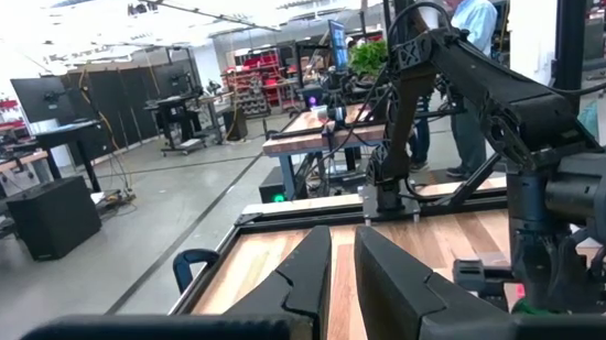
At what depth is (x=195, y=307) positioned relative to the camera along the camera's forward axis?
2.025ft

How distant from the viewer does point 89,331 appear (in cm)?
3.5

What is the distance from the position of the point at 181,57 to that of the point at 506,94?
546.4cm

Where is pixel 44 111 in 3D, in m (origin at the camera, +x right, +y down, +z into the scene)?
(-2.468, -0.554, 3.493)

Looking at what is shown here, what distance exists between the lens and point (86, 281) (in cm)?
254.3

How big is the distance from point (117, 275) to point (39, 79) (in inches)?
86.78

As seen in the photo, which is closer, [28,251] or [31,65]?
[28,251]

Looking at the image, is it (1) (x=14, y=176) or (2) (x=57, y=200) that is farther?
(1) (x=14, y=176)

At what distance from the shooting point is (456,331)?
1.84 inches

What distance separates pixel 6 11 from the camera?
14.761 ft

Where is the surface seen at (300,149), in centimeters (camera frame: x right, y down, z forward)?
(-1.1, -10.2, 179.4)

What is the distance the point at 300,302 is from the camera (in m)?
0.061

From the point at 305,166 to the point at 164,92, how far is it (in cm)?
391.5

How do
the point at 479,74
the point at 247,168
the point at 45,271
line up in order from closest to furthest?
the point at 479,74 → the point at 45,271 → the point at 247,168

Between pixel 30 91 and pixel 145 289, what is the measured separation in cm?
240.8

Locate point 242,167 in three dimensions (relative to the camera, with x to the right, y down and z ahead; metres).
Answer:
(-0.750, -0.022, 4.542)

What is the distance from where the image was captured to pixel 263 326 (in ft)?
0.114

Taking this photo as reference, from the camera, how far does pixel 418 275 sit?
72 mm

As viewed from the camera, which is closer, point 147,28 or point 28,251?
point 28,251

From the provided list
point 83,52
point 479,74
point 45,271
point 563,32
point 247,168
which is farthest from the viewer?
point 83,52

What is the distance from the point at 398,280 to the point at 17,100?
4237 mm

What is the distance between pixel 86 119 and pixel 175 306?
3811 millimetres

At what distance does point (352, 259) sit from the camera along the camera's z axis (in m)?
0.668
